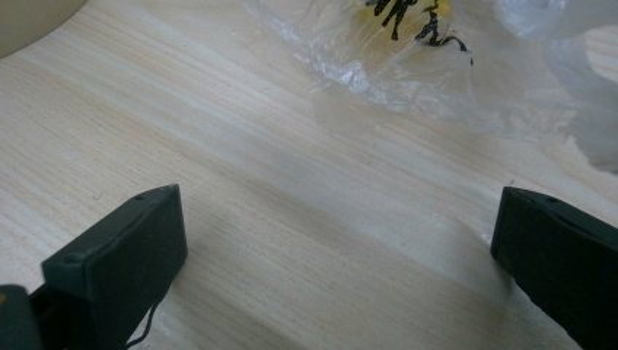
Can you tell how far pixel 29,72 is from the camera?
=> 13.1 centimeters
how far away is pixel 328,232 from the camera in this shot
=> 10.0 centimeters
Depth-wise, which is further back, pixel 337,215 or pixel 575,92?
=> pixel 575,92
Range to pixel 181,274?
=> 9.4 centimeters
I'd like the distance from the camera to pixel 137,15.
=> 14.7 centimeters
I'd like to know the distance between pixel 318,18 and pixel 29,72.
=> 12.5 centimeters
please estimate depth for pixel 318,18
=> 14.6 centimeters
